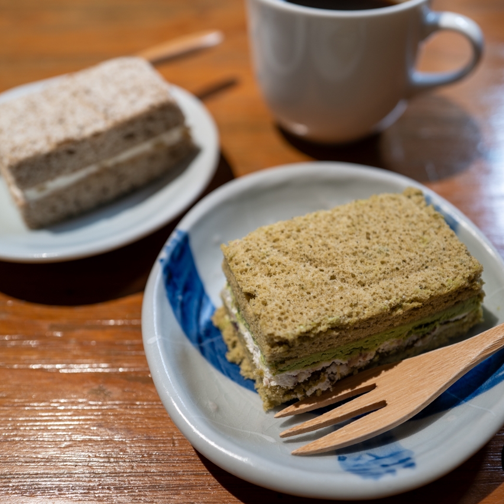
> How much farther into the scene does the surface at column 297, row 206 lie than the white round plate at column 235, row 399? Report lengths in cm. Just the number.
5.6
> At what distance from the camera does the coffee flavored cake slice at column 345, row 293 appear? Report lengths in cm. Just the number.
20.2
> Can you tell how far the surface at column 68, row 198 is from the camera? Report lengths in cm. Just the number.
27.8
